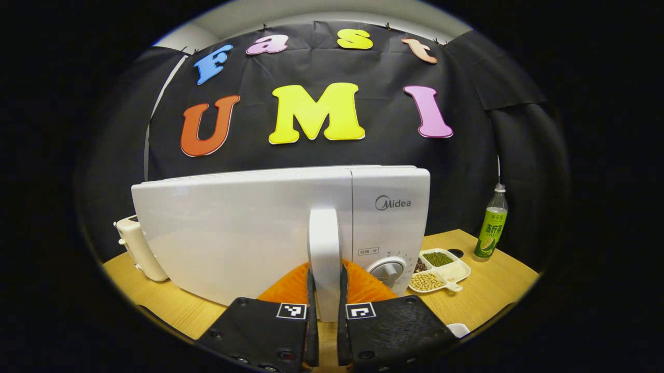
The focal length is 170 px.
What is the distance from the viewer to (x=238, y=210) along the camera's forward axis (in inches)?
4.62

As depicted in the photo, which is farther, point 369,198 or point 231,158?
point 231,158

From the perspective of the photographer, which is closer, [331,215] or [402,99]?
[331,215]

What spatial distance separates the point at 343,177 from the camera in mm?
117

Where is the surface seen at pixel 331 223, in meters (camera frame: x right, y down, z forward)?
(0.001, 0.026, 0.109)

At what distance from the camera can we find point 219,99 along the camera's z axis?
1.584 ft

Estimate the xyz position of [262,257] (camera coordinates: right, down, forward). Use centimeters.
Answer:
(-5.9, 6.9, 12.5)

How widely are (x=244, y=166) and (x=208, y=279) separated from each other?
1.529 feet

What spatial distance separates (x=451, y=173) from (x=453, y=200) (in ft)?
0.405

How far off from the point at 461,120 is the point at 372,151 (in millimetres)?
473

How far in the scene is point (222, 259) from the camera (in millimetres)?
123

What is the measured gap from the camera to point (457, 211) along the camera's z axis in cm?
52.8

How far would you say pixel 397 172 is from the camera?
120mm

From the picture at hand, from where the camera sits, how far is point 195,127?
18.60 inches

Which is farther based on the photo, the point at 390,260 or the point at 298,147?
the point at 298,147

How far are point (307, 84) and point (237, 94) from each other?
295mm

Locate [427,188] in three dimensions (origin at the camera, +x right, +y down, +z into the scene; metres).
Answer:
(0.082, 0.000, 0.123)

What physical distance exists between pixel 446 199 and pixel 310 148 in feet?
1.789

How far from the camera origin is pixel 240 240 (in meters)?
0.121

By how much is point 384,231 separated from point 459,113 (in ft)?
2.493

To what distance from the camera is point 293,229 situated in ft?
0.400
